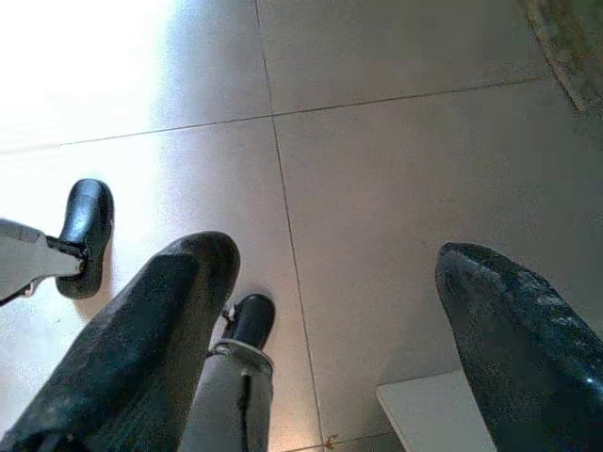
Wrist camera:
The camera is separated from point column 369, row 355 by 25.6 inches.
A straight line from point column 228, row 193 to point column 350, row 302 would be 10.8 inches long.
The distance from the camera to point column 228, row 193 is 24.9 inches.
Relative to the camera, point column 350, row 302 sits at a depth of 25.5 inches.
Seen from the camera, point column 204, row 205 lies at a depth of 24.7 inches.
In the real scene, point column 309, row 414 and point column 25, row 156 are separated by 25.1 inches, point to point.
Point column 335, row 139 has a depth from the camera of 25.3 inches.
